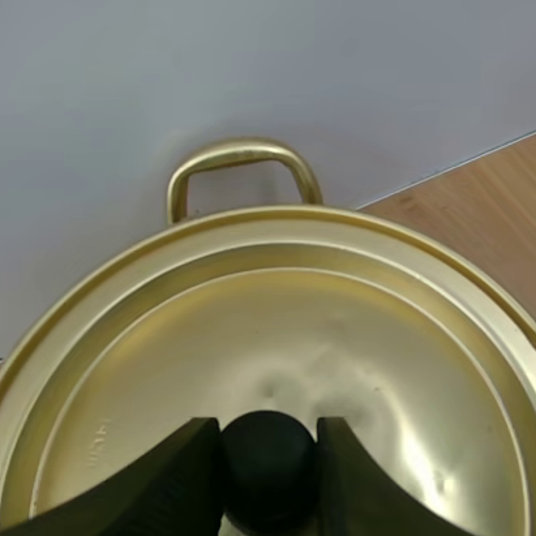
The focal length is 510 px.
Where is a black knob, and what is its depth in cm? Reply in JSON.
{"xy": [271, 471], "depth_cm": 11.5}
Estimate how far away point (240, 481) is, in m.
0.115
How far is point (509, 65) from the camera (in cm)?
22.3
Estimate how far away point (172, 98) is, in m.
0.155
